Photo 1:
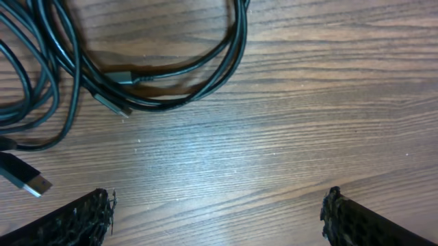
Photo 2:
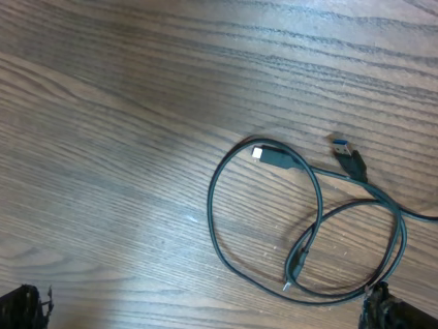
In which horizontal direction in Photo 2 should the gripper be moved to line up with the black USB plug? right
